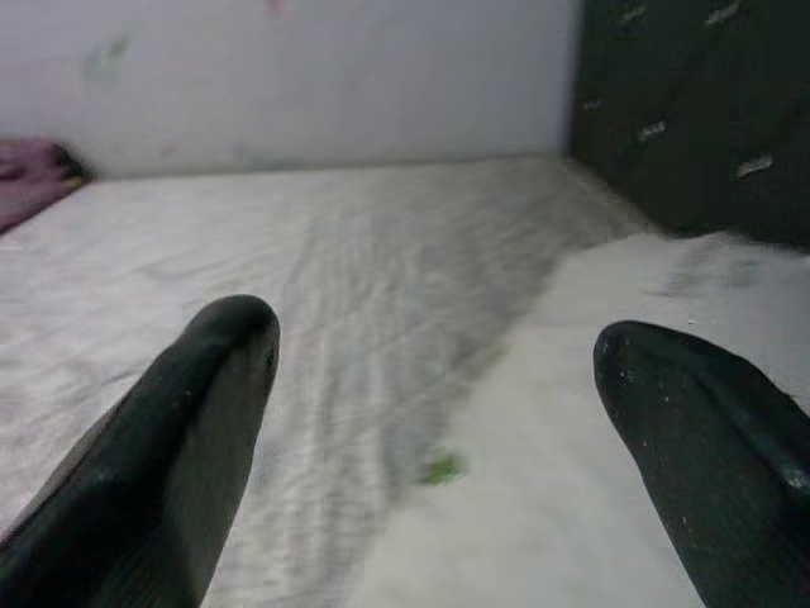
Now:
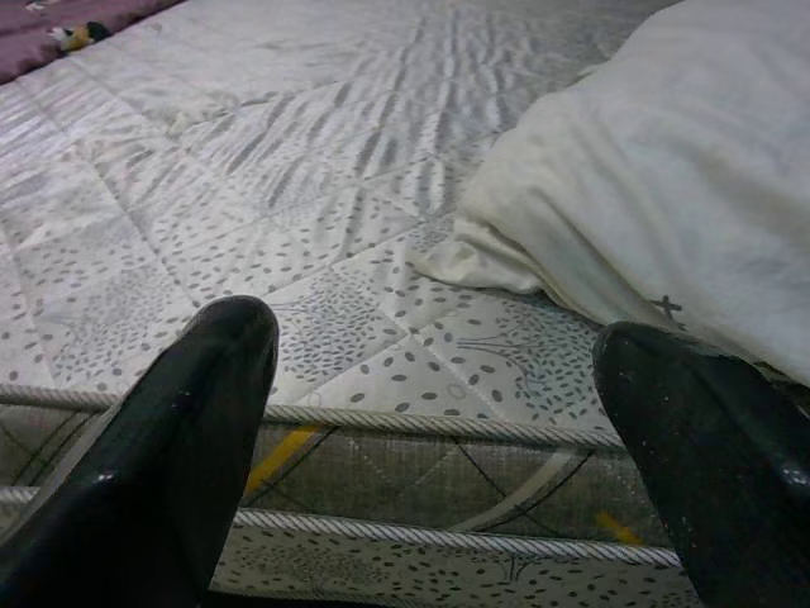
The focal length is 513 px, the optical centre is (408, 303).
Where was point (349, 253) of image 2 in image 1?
out of view
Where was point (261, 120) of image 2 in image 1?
hidden
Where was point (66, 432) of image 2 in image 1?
out of view
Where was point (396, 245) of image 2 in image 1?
out of view
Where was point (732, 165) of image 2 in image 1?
out of view
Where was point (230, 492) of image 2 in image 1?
on the gripper
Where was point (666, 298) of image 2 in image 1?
out of view
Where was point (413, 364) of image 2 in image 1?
out of view
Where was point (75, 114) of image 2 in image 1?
out of view
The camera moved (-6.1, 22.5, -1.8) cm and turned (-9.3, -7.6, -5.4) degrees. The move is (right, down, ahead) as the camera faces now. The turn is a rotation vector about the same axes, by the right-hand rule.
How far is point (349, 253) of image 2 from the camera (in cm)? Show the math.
Match in image 1: out of view, so can't triangulate
Depth ≈ 40.4 cm
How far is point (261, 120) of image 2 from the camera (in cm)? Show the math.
Match in image 1: hidden, so can't triangulate
Depth ≈ 63.1 cm
